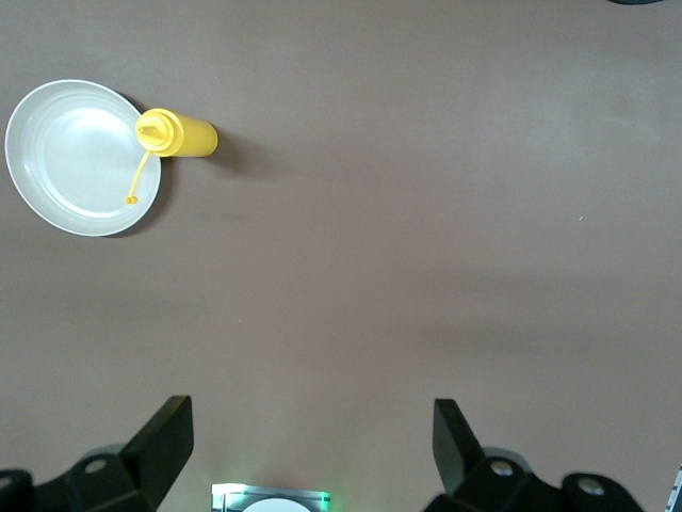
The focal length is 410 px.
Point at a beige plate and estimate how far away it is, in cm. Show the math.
Pixel: (75, 160)
Edges: (48, 83), (113, 233)
Span in the image = sqrt((113 - 48)**2 + (233 - 83)**2) = 163 px
Actual span ~ 19.8 cm
Distance from the camera = focal length * actual span / span in the image = 410 * 19.8 / 163 = 49.8 cm
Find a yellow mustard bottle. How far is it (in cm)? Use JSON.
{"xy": [182, 132], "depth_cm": 42.3}
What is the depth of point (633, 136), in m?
0.556
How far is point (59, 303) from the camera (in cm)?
60.4
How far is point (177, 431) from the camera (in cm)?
13.7
